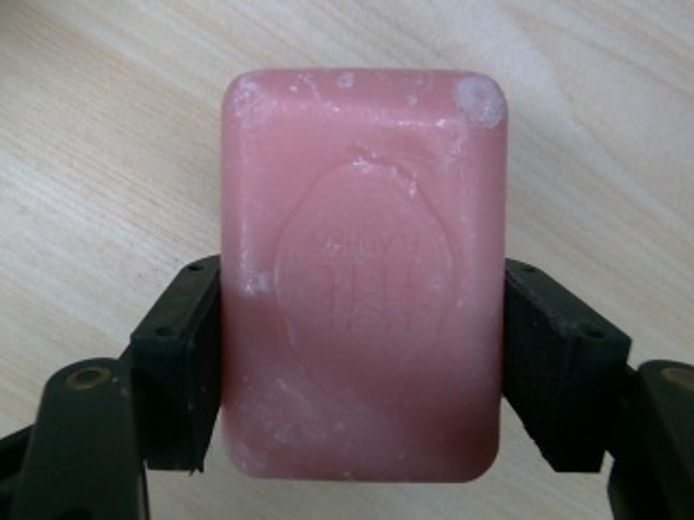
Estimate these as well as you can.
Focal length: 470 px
From the camera's viewpoint, the closer of pixel (92,250) and pixel (543,453) is pixel (543,453).
The Euclidean distance from pixel (92,250) to pixel (445,443) measures 12.2 cm.
Pixel (606,339) and pixel (74,393) sit about 7.5 cm from each other.
Between pixel (441,284) and pixel (74,393), the one that comes first in depth is pixel (74,393).
The distance from the camera to pixel (233,417) is 8.6 cm.
